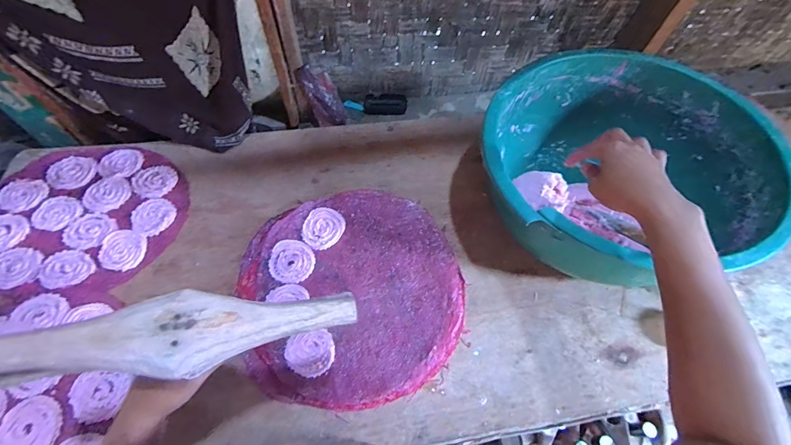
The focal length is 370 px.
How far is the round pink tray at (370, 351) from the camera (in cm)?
61.7
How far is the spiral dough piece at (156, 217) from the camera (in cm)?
67.2
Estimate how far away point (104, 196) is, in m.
0.690
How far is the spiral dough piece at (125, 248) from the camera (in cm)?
62.7
